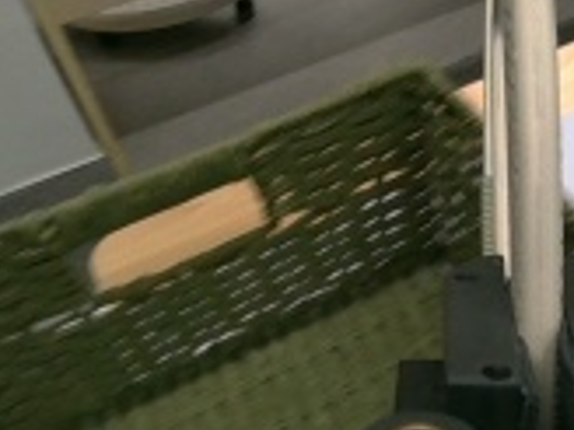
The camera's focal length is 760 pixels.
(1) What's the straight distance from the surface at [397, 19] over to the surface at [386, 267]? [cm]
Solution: 155.3 centimeters
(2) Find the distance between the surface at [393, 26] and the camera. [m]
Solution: 1.847 meters
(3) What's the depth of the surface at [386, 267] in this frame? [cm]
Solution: 40.9 centimeters
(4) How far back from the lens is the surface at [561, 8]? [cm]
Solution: 176.5 centimeters
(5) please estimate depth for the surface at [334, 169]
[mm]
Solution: 358 millimeters
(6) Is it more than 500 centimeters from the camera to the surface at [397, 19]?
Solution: no
